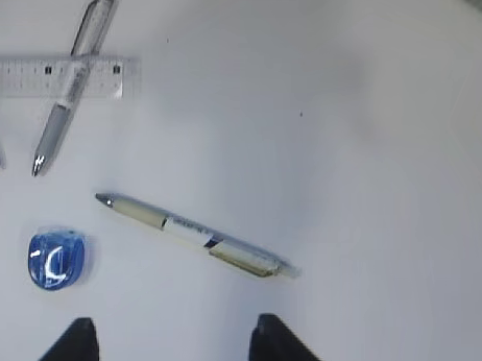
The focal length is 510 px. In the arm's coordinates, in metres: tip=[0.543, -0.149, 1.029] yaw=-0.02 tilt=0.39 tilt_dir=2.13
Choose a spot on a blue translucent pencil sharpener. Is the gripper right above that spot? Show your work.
Blue translucent pencil sharpener: pixel (55, 261)
Spot straight below the gripper: (238, 224)
Gap right in the image ≈ -0.126 m
Gap up in the image ≈ -0.026 m
Image right, in the arm's axes = (cos(yaw), sin(yaw)) = (cos(-0.02), sin(-0.02)) = (1.000, -0.020)
Image up, in the arm's axes = (-sin(yaw), cos(yaw)) = (0.020, 1.000)
Move = gap right * image right + gap up * image up = -0.126 * (1.000, -0.020) + (-0.026) * (0.020, 1.000) = (-0.127, -0.023) m
Target = tip + move = (0.543, -0.149) + (-0.127, -0.023) = (0.416, -0.172) m
Length of the move = sqrt((-0.127)^2 + (-0.023)^2) = 0.129 m
Lined up (within 0.02 m)? 0.129 >= 0.02, so no
